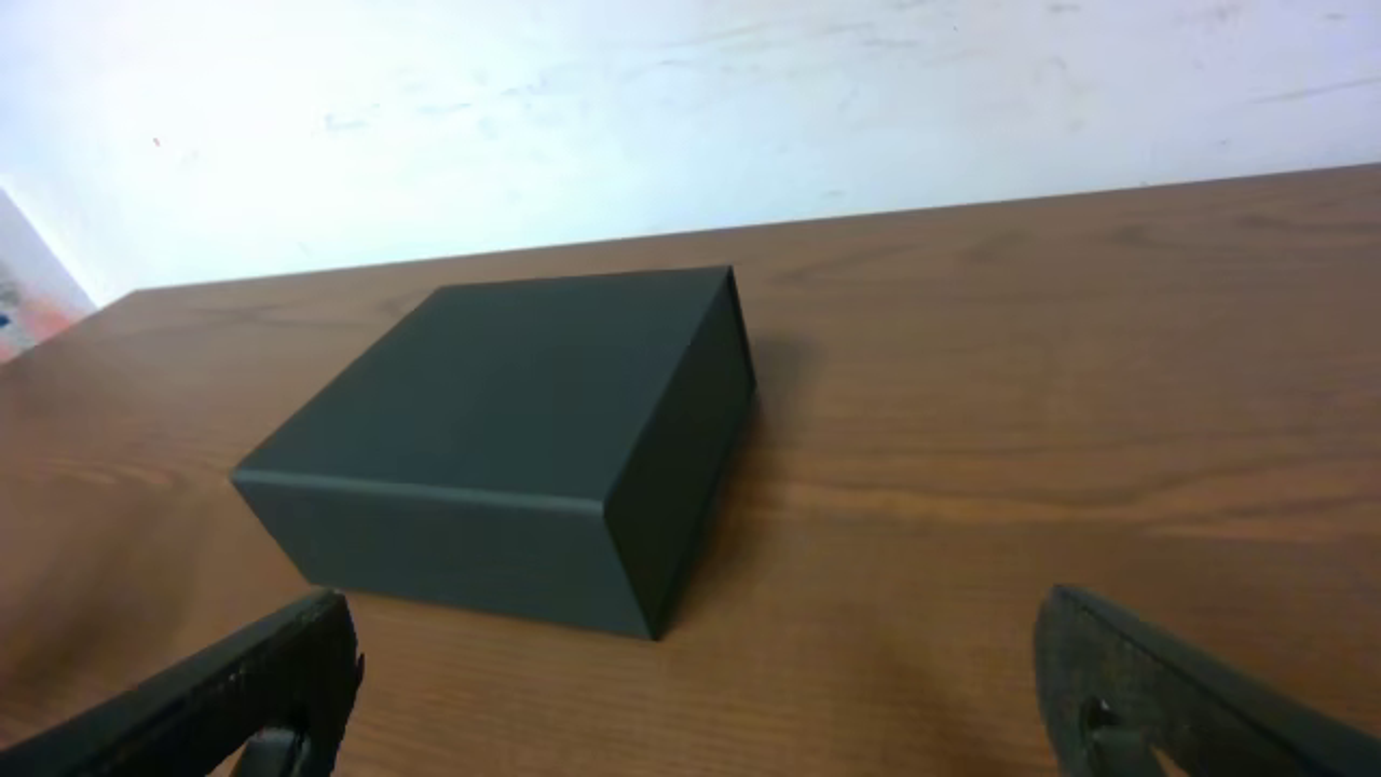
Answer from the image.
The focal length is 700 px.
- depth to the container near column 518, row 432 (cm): 30
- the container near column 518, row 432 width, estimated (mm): 217
